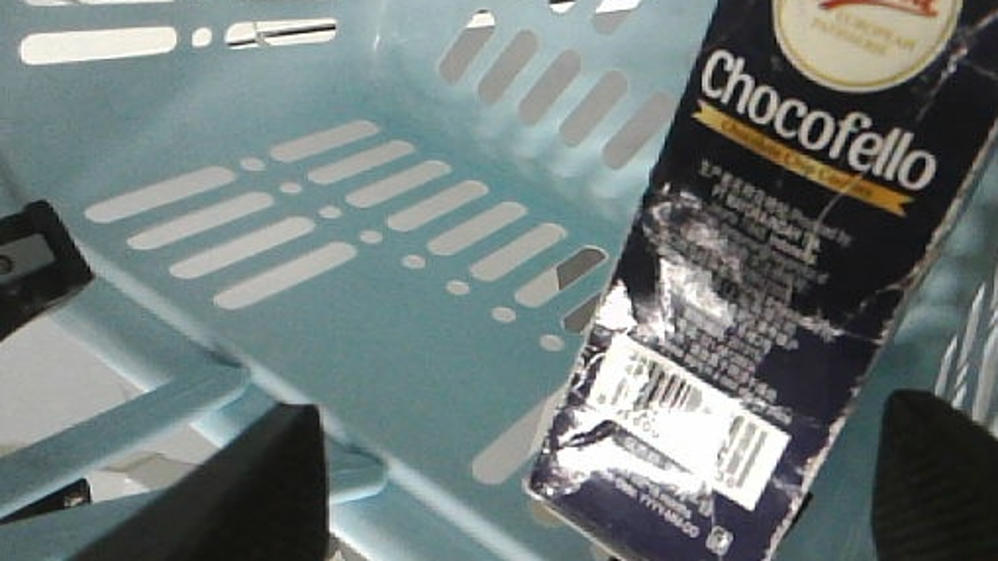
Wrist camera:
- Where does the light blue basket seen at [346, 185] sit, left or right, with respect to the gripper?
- left
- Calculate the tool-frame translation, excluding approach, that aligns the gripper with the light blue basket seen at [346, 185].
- left: 7.9 cm; down: 2.9 cm
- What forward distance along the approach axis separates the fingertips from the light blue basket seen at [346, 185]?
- roughly 20.1 cm
